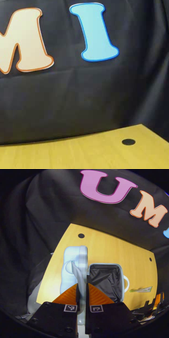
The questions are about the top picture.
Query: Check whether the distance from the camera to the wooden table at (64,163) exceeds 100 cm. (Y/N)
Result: N
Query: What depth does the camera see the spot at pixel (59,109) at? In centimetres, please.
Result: 72.8 cm
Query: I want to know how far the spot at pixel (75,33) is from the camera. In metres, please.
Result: 0.734 m
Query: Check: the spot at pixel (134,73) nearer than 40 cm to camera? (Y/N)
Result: N
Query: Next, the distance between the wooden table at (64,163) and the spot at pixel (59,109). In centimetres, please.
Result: 26.5 cm
